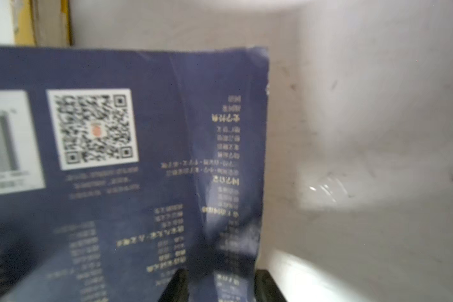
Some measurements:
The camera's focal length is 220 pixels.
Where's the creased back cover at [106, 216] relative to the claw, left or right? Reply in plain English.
I'd say left.

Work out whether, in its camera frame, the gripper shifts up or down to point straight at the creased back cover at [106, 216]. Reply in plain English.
Needs to go up.

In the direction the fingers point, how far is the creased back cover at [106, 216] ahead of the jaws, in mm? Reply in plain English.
Still 5mm.

